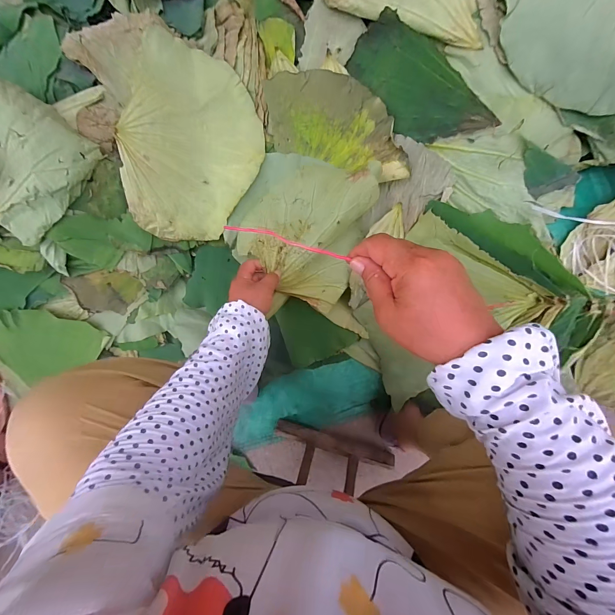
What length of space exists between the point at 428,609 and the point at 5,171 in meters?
0.87

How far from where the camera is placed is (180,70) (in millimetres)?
649

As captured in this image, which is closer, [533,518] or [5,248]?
[533,518]

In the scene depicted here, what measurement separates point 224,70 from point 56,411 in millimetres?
757

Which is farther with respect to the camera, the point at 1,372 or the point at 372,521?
the point at 1,372

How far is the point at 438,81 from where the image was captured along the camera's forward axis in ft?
2.01

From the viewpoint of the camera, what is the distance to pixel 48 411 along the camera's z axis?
13.84 inches

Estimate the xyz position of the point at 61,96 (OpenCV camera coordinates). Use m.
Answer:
(-0.520, -0.448, 0.614)

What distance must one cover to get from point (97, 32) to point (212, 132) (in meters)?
0.28

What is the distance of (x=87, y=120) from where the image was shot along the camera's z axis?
582mm

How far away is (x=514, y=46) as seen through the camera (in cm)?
56.8

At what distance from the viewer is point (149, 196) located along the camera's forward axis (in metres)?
0.64

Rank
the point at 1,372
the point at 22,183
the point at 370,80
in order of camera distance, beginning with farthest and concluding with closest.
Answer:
the point at 1,372 → the point at 370,80 → the point at 22,183

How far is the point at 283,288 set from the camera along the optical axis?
1.817 feet

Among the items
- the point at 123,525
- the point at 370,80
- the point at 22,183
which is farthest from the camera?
the point at 370,80

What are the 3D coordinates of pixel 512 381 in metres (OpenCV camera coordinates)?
(0.137, 0.049, 0.214)

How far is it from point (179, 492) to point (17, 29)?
3.204 ft

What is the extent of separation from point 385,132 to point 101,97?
0.61 m

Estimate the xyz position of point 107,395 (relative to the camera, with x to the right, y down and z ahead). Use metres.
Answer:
(-0.251, 0.109, 0.386)

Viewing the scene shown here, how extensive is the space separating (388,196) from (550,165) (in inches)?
13.53

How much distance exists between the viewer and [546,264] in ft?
1.88

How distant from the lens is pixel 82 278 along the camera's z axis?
710 mm

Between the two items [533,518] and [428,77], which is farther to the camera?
[428,77]
